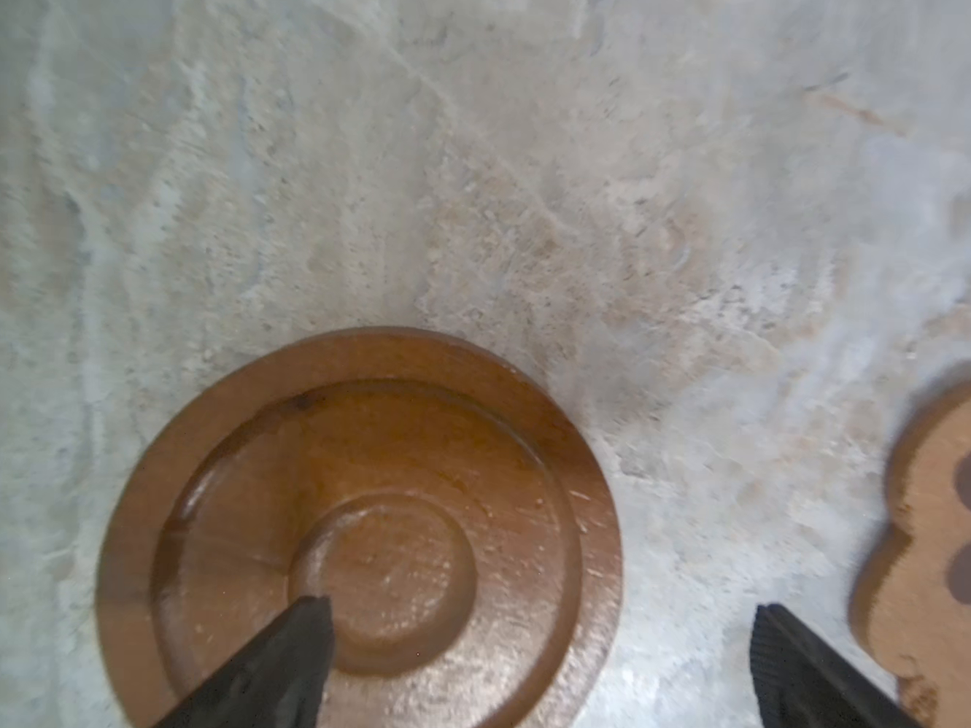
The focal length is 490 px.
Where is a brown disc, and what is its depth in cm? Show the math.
Pixel: (375, 471)
Opposite edges: (106, 539), (619, 539)
Span in the image = 619 - 106 = 513 px
Actual span ≈ 10.6 cm
Distance = focal length · actual span / span in the image = 490 · 10.6 / 513 = 10.1 cm
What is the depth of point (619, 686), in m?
0.131
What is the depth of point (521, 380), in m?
0.108
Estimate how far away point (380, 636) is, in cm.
11.2
